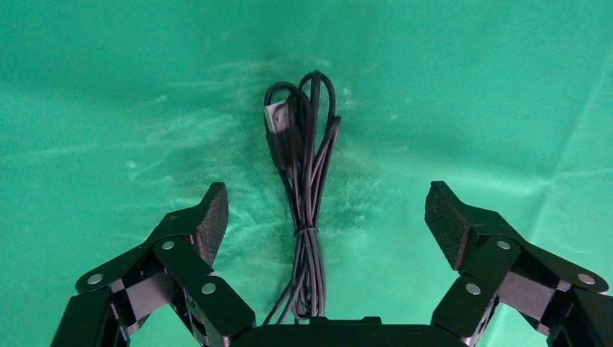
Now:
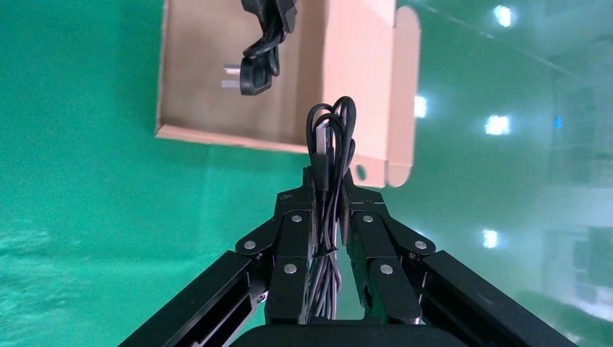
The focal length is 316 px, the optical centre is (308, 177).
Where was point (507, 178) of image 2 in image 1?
out of view
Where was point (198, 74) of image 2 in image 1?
out of view
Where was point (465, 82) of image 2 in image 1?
out of view
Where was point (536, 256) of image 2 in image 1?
out of view
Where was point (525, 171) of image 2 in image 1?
out of view
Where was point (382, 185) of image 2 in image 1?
out of view
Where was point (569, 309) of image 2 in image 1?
out of view
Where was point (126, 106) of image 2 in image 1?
out of view
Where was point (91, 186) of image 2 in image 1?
out of view
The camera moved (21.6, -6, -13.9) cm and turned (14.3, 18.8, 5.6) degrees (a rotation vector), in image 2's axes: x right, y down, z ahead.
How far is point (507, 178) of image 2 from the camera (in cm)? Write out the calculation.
Same point in image 1: out of view, so can't triangulate
Estimated depth ≈ 65.9 cm
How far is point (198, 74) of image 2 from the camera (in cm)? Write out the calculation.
Same point in image 1: out of view, so can't triangulate
Estimated depth ≈ 35.9 cm
